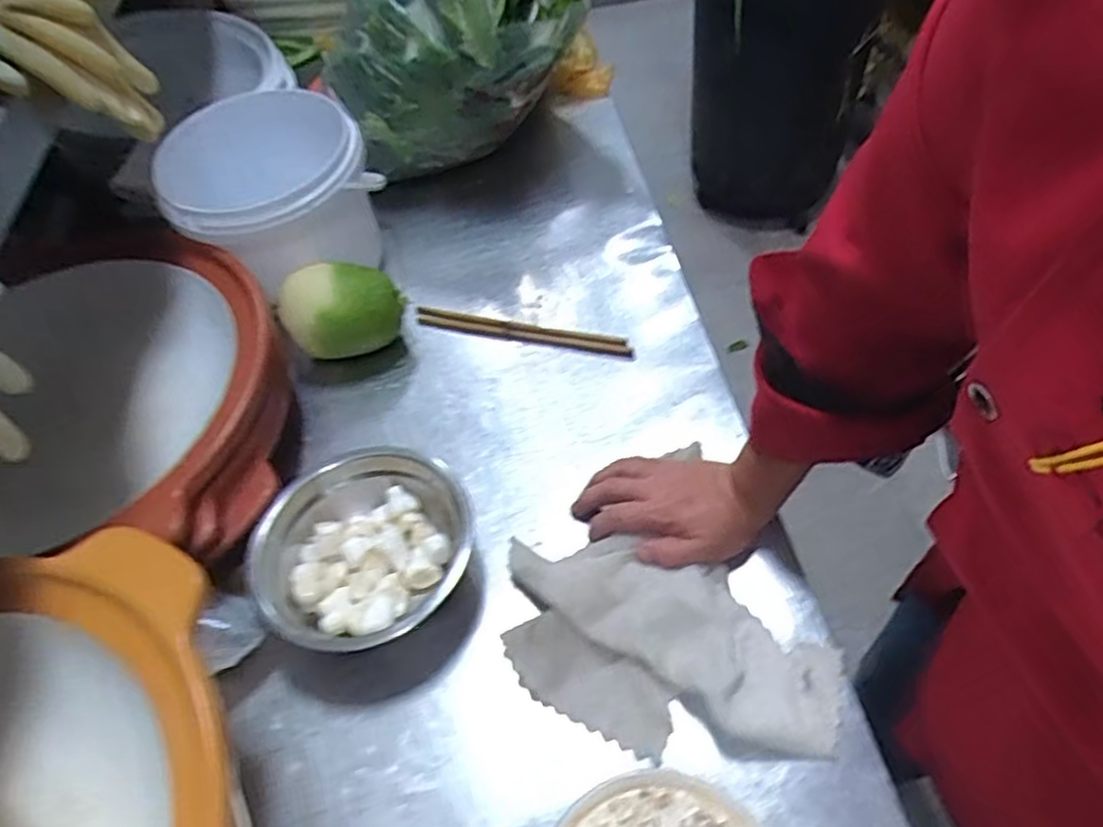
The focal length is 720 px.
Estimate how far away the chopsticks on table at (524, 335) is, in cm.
74.5
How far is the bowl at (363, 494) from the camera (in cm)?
56.9
